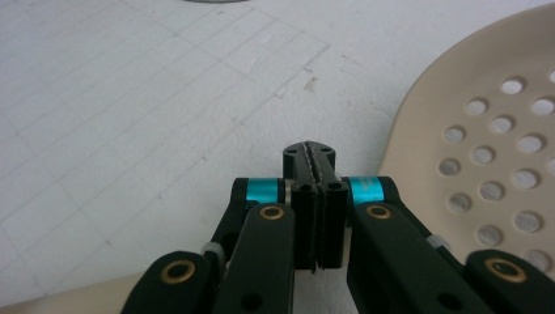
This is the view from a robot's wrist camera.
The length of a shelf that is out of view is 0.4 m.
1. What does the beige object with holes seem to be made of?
It seems to be made of plastic.
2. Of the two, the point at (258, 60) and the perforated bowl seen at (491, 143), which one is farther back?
The point at (258, 60).
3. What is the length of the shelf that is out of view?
The shelf is 0.4 m long.
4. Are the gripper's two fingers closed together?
Yes, they are closed.
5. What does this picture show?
A black robotic gripper with teal accents is over a whitish surface with faint lines, next to a beige object full of round holes.
